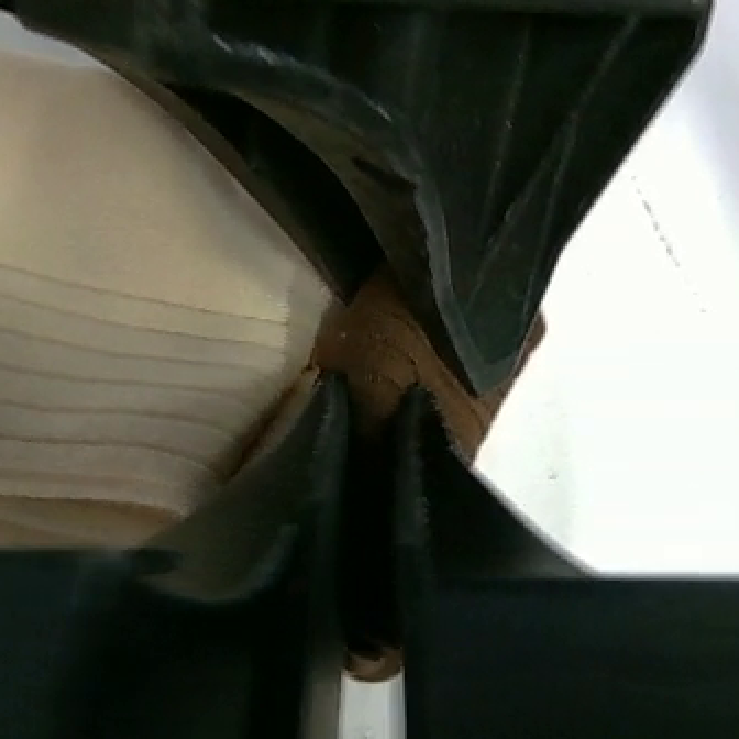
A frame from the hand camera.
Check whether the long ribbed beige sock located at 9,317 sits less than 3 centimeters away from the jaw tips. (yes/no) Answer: no
